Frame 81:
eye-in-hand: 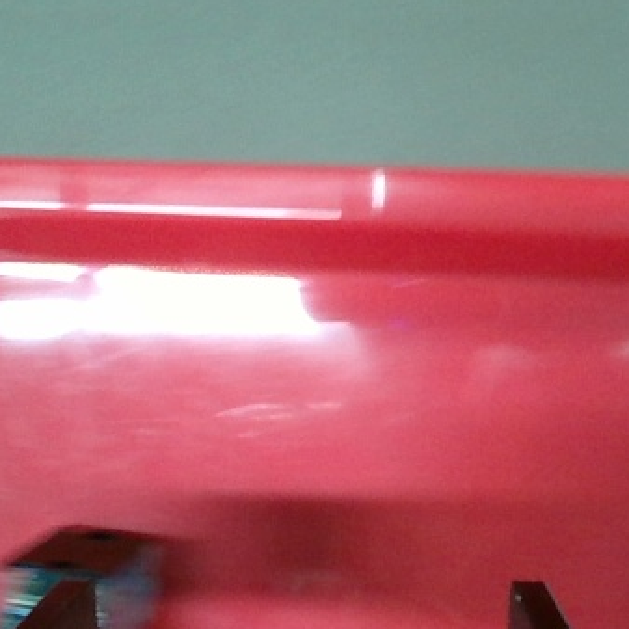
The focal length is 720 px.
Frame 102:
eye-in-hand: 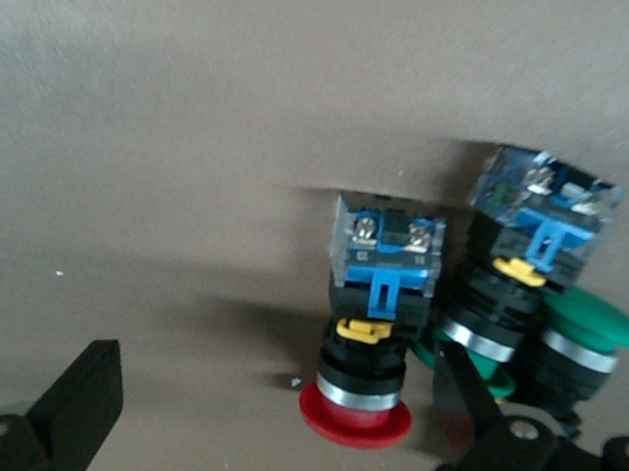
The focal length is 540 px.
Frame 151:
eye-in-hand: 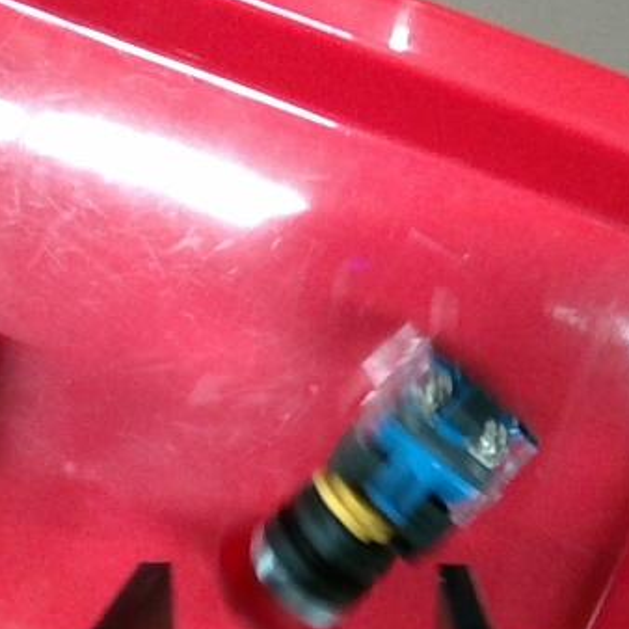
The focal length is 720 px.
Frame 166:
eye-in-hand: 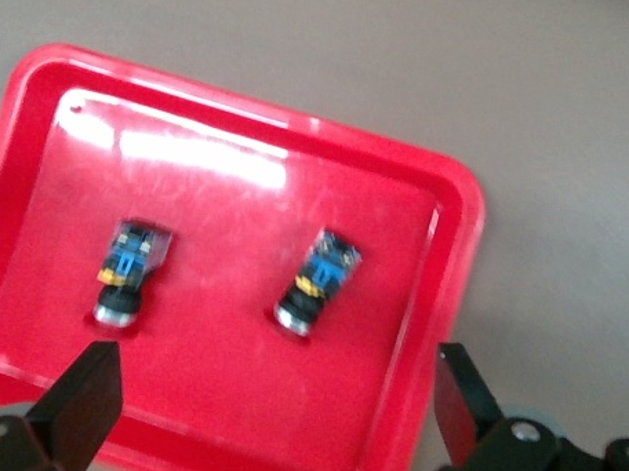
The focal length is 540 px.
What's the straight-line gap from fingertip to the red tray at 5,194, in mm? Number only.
294
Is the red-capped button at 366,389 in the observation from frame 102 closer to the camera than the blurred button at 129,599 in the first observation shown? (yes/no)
Yes
